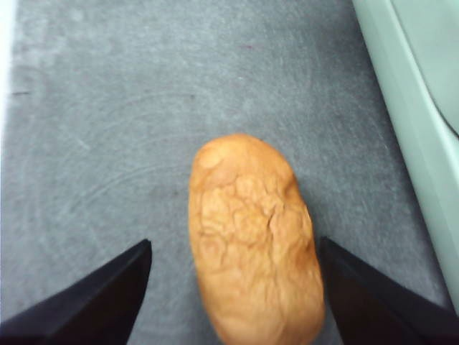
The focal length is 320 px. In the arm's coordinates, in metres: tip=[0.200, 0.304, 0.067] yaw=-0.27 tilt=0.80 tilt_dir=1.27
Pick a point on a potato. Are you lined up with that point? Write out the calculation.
Potato: at (252, 238)
Going straight down, the gripper lands at: (237, 249)
Gap right in the image ≈ 0.006 m
Gap up in the image ≈ 0.003 m
Image right, in the arm's axes = (cos(yaw), sin(yaw)) = (cos(-0.27), sin(-0.27)) = (0.964, -0.267)
Image up, in the arm's axes = (-sin(yaw), cos(yaw)) = (0.267, 0.964)
Move = gap right × image right + gap up × image up = 0.006 × (0.964, -0.267) + 0.003 × (0.267, 0.964) = (0.007, 0.001) m
Target = tip + move = (0.200, 0.304) + (0.007, 0.001) = (0.207, 0.305) m
Distance to move = √(0.007² + 0.001²) = 0.007 m
Lined up (within 0.02 m)? 0.007 < 0.02, so yes
